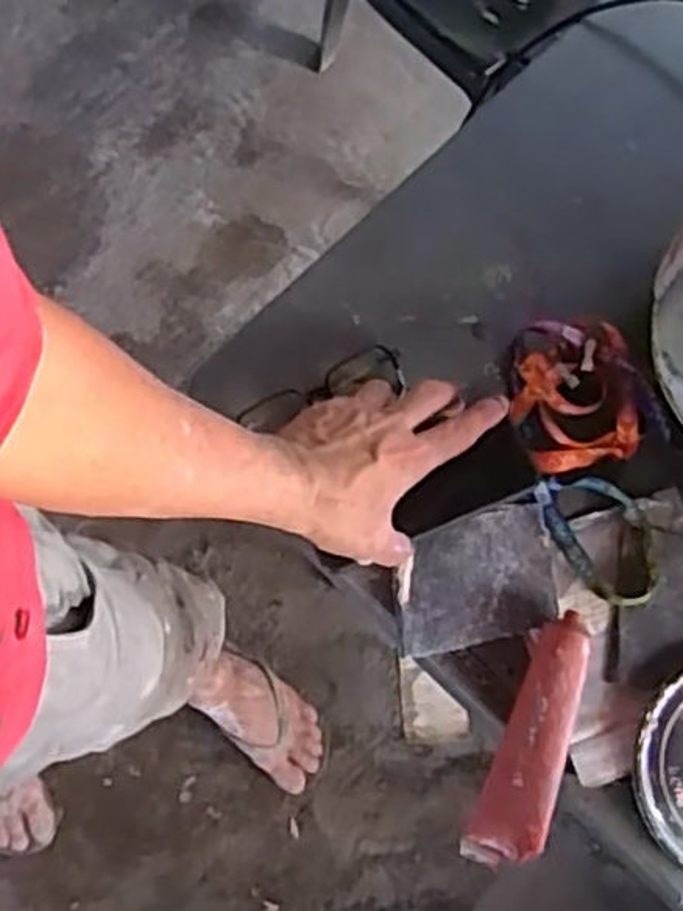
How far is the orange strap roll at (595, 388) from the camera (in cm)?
71.3
